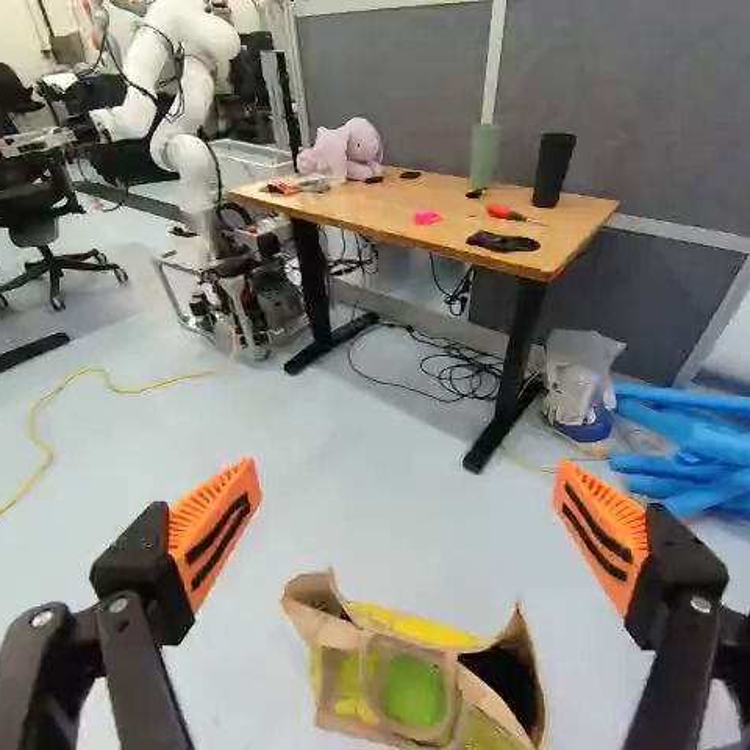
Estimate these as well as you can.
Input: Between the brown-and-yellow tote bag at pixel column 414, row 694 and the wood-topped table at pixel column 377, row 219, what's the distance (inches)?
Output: 40.5 in
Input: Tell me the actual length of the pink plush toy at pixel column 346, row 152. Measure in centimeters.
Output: 26.1 cm
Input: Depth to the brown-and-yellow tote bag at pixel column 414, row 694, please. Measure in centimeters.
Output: 66.9 cm
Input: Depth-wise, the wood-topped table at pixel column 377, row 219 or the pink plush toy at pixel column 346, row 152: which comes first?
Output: the wood-topped table
